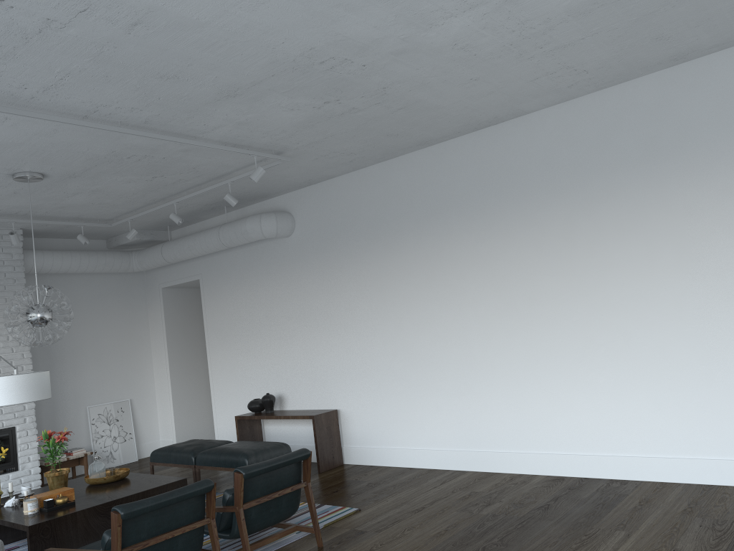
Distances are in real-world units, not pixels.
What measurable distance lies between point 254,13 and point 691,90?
3437 mm

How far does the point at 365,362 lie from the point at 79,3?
4.71 meters

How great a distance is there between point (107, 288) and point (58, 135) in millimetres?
4803

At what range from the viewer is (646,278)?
16.8ft

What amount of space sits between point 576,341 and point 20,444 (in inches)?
252

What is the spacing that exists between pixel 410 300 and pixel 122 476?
3.18 m

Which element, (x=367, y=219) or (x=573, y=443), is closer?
(x=573, y=443)

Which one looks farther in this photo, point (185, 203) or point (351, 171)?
point (185, 203)

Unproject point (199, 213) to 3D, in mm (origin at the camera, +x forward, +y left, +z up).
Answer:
(8274, 2179, 807)

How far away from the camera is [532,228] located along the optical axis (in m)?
5.72

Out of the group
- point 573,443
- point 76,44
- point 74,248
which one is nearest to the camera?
point 76,44

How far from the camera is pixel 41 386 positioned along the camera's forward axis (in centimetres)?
452

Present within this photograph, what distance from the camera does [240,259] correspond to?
327 inches

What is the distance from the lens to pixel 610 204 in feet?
17.3

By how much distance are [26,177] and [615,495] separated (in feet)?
18.4

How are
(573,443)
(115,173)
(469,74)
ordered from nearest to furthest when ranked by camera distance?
(469,74) < (573,443) < (115,173)

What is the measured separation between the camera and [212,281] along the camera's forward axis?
28.5 feet

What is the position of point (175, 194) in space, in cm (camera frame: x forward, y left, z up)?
(709, 213, 91)

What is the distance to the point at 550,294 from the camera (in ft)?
18.4

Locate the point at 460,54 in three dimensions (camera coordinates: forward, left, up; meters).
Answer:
(4.24, -0.62, 1.47)

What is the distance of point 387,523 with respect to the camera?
485cm

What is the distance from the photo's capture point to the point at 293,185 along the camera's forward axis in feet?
24.2

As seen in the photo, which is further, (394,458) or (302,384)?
(302,384)
